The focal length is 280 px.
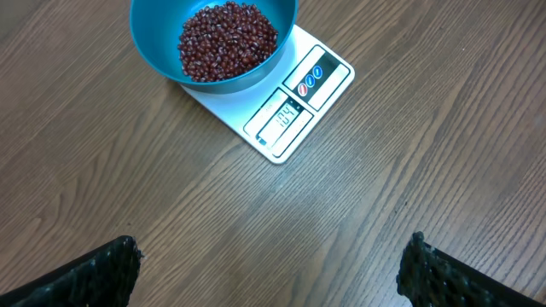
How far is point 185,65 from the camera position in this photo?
0.32 meters

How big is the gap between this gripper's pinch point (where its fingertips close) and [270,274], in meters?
0.24

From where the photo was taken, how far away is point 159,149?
350 millimetres

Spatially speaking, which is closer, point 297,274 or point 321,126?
point 297,274

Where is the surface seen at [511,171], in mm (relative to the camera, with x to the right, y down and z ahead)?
(272, 20, 314)

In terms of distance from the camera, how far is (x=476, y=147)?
0.32 m

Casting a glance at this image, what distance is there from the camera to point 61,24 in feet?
1.32

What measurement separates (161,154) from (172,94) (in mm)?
82

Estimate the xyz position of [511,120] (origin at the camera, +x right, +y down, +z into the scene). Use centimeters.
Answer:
(28.1, -4.0, 32.5)

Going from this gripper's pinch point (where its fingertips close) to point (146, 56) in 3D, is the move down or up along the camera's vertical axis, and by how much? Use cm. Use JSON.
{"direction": "up", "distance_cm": 12.7}

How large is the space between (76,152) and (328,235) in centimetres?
33.7

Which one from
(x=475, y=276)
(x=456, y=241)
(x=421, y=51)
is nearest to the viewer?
(x=475, y=276)

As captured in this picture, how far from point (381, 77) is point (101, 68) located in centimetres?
37.7

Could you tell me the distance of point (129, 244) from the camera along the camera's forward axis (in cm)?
9.1

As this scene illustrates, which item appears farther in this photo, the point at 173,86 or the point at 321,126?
the point at 173,86

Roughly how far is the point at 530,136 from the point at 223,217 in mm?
371

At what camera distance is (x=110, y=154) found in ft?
1.16

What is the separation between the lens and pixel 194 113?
1.170 ft

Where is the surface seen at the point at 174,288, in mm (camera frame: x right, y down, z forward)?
(-114, 154, 316)

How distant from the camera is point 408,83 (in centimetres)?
34.4

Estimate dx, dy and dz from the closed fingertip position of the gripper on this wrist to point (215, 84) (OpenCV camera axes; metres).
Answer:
(-0.053, -0.097, 0.157)

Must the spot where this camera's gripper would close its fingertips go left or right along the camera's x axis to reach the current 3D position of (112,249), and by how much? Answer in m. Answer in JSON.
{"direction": "left", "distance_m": 0.047}

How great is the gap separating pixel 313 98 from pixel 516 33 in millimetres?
273

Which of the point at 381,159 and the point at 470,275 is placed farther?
the point at 381,159

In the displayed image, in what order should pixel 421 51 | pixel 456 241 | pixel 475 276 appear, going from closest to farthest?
pixel 475 276 → pixel 456 241 → pixel 421 51

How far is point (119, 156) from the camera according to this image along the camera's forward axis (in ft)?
1.16

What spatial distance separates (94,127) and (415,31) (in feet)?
1.44
